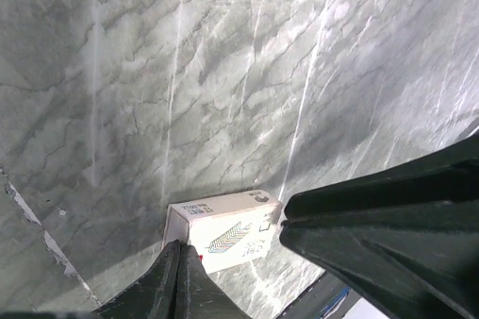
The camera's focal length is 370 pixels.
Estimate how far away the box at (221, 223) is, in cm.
17.2
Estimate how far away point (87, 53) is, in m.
0.102
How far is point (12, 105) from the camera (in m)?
0.096
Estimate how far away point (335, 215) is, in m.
0.155
